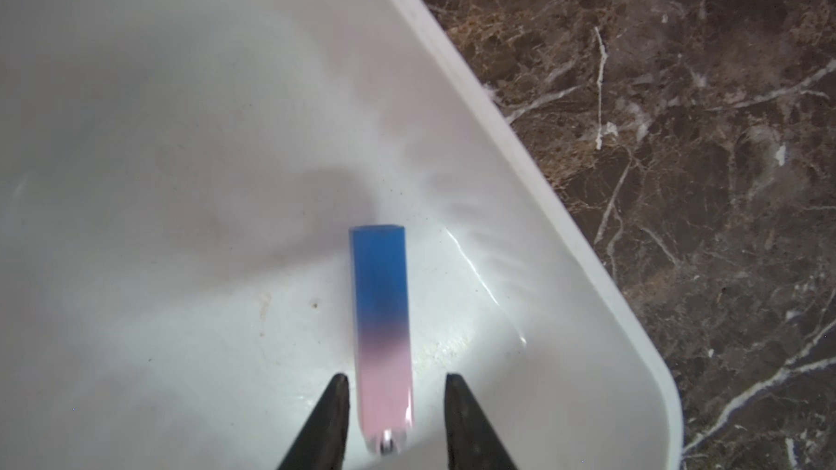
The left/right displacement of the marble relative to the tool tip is 13.6 centimetres to the right.
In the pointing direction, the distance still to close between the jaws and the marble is 11.7 centimetres.
